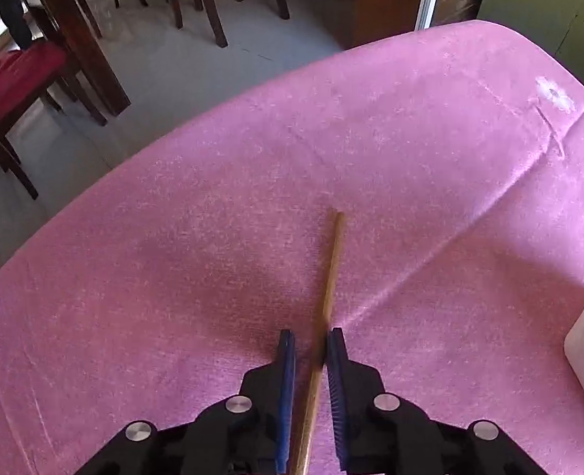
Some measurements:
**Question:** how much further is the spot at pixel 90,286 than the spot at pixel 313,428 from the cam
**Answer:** About 1.2 inches

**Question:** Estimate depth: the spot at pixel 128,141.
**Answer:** About 46.1 inches

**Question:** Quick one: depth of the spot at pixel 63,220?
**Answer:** About 6.2 inches

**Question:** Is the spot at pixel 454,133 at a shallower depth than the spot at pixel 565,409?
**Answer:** No

